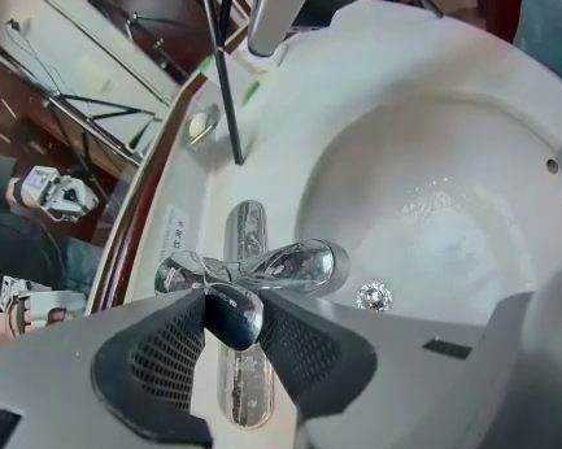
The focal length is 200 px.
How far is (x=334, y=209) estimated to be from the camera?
0.253m

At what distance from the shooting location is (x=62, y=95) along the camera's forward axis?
261mm

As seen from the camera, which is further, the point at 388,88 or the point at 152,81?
the point at 152,81

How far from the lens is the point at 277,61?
443mm

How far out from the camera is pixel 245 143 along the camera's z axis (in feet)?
1.179

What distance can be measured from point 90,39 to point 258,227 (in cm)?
89.8

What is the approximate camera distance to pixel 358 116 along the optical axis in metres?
0.260

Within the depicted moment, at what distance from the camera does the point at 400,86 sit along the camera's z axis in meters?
0.242

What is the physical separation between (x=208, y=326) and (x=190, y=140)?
0.310 meters

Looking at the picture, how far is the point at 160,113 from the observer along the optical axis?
0.614 meters

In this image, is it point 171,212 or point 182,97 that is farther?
point 182,97

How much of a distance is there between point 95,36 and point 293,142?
0.827m

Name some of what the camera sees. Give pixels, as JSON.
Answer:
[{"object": "white oval basin", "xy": [445, 213]}, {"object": "chrome sink faucet", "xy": [303, 266]}]

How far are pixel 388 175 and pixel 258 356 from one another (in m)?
0.253

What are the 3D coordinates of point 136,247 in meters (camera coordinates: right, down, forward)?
(-0.168, 0.033, 0.194)

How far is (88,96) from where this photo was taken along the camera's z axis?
0.441 meters

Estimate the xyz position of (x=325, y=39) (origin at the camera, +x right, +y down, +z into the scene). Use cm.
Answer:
(14.9, -48.5, 39.8)

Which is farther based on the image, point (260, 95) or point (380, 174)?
point (260, 95)
